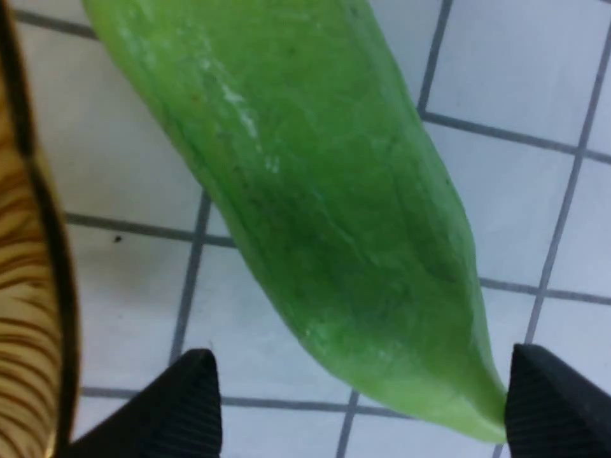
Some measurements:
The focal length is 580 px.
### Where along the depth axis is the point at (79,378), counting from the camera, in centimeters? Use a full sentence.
The z-distance from the camera to the point at (79,378) is 13.4 centimeters.

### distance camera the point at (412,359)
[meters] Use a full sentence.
Seen from the camera, the point at (412,359) lies at a depth of 0.110 meters.

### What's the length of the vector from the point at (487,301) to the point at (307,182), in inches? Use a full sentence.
A string stretched from the point at (487,301) to the point at (307,182) would measure 3.1 inches.

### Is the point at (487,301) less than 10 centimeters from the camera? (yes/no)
no

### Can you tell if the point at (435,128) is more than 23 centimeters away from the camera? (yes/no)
no

